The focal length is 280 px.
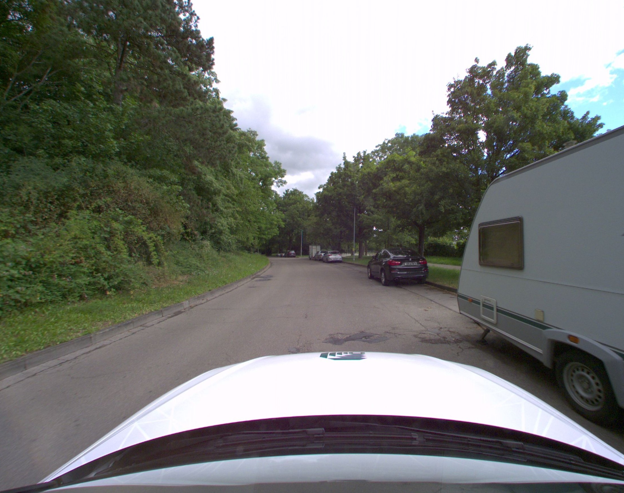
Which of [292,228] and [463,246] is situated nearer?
[463,246]

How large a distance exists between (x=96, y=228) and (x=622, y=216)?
9.63 metres

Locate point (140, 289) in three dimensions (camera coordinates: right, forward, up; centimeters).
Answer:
(-475, 831, -120)

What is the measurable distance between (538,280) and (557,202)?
2.72 feet

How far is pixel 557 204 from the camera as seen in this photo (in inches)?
97.4

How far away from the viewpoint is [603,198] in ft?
6.62

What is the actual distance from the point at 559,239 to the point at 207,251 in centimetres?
1572

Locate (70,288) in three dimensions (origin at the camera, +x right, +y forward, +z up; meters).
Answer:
(-5.10, 6.45, -0.89)

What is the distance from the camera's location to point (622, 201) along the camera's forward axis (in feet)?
6.15

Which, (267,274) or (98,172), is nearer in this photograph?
(98,172)

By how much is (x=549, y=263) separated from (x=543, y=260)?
0.09 metres

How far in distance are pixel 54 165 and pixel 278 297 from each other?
7651 mm

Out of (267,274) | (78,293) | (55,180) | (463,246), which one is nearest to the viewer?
(463,246)

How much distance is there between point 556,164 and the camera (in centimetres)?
248

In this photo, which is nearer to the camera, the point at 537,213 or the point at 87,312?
the point at 537,213

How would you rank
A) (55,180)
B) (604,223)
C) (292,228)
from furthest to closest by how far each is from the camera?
(292,228) > (55,180) > (604,223)

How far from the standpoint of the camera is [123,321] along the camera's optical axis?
5.90 m

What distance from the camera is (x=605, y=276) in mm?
2002

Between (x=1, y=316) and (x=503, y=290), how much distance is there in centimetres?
776

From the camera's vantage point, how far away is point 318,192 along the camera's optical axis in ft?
118

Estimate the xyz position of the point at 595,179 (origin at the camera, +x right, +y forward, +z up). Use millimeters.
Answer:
(2390, 2081, 561)

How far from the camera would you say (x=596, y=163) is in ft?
6.78

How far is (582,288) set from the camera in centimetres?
221
